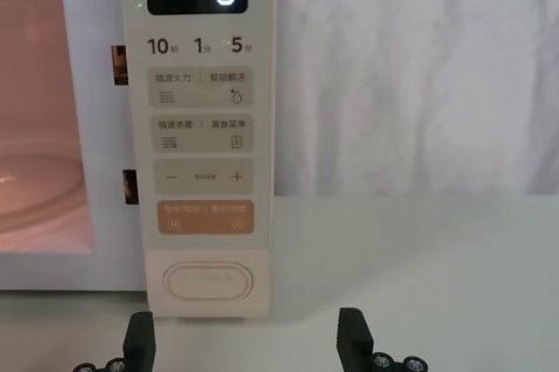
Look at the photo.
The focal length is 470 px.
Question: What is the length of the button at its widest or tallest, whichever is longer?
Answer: 5.7 cm

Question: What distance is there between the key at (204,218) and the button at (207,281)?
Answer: 4.5 cm

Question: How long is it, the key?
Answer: 5.8 cm

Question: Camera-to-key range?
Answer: 28.0 cm

